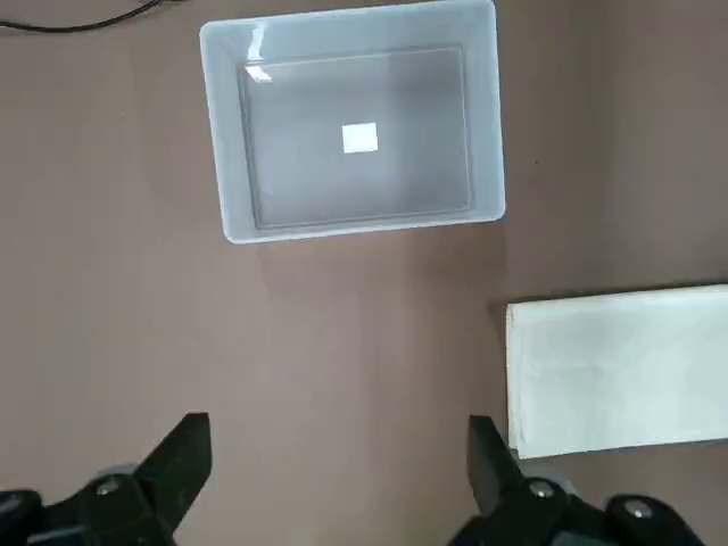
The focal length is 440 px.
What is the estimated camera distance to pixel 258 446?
0.642 metres

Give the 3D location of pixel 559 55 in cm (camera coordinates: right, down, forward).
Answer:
(25.5, -29.6, 57.7)

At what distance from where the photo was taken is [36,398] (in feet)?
2.072

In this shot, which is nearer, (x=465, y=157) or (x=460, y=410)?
(x=465, y=157)

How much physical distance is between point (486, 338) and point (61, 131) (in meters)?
0.643

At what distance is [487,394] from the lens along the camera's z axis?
0.635m

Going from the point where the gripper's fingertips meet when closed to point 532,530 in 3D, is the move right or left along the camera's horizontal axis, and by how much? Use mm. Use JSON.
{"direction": "right", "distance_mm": 39}

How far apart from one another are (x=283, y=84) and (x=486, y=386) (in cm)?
50.1

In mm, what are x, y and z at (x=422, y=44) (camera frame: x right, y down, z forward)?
(74, -305, 571)

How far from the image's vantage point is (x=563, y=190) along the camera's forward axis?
599mm

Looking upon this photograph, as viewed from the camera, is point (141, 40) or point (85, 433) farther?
point (85, 433)

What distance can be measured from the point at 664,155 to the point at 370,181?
1.317ft

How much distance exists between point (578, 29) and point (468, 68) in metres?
0.154

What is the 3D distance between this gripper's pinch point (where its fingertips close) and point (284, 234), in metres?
0.392

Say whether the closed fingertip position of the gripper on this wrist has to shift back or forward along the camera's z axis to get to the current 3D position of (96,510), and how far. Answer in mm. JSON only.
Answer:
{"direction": "back", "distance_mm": 67}

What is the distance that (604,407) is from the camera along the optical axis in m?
0.625

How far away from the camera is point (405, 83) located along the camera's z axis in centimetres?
58.2

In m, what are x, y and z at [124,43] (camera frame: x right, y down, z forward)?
(-0.316, -0.308, 0.572)

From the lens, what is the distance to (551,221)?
60.4 cm

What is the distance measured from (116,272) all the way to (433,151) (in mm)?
467

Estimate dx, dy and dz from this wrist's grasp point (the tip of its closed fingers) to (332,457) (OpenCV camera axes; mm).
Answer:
(-40, 211, 489)

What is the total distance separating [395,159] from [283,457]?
45.5 cm

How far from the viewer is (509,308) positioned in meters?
0.616

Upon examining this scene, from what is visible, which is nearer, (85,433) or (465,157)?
(465,157)

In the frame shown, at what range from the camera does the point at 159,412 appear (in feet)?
2.084
